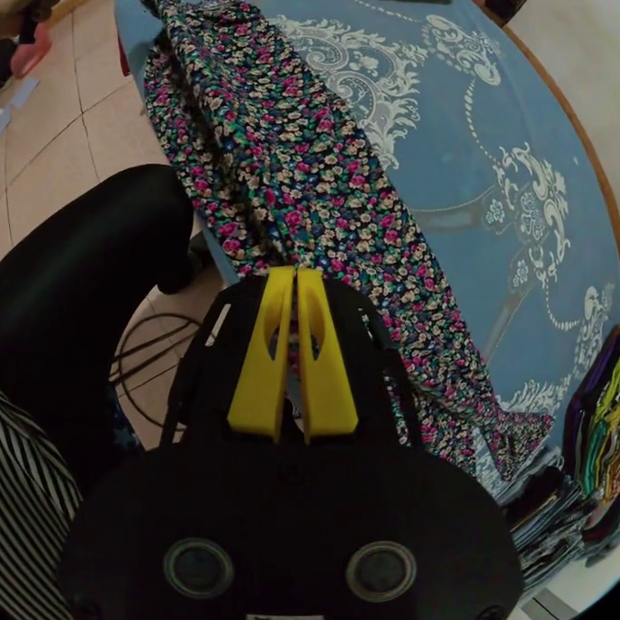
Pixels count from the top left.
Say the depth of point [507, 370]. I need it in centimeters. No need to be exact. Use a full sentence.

The distance from the camera to point [507, 370] is 52 cm.

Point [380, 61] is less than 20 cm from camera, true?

No.

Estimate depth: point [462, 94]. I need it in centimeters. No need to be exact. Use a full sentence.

Point [462, 94] lies at roughly 41 cm from the camera.

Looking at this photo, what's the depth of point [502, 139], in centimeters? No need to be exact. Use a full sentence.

The z-distance from the camera to point [502, 139] is 43 cm.

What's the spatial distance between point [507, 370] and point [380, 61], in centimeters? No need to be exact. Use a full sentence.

Point [380, 61] lies at a distance from point [507, 370] of about 79 cm.

